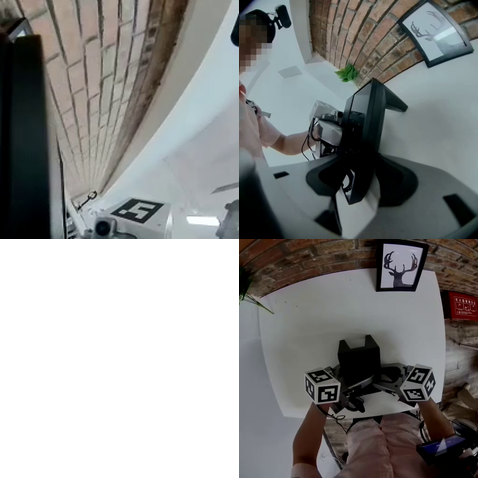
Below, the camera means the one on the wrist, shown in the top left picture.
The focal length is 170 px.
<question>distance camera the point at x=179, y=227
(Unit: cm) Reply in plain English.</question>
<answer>Along the camera's viewing axis, the point at x=179, y=227 is 363.8 cm out.</answer>
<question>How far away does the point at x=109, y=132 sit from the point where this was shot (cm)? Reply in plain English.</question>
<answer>Looking through the camera, the point at x=109, y=132 is about 110.5 cm away.</answer>
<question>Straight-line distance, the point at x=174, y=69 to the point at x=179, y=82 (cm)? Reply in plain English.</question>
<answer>The real-world distance between the point at x=174, y=69 and the point at x=179, y=82 is approximately 5.9 cm.</answer>
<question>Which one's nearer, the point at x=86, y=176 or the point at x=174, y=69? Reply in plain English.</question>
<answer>Comparing the point at x=86, y=176 and the point at x=174, y=69, the smaller distance from the camera belongs to the point at x=174, y=69.</answer>
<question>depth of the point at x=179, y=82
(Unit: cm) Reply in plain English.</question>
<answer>The distance from the camera to the point at x=179, y=82 is 79.9 cm.</answer>
